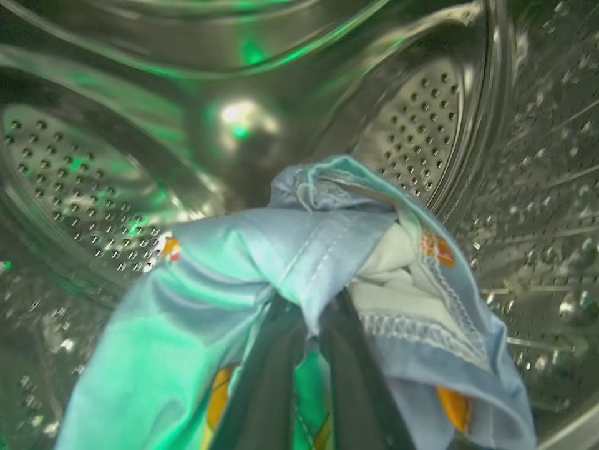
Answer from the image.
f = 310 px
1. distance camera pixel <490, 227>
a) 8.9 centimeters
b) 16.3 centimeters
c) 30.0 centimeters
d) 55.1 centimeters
c)
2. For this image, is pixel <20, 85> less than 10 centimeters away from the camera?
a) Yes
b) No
b)
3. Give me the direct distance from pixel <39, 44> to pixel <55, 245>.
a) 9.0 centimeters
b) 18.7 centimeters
b)
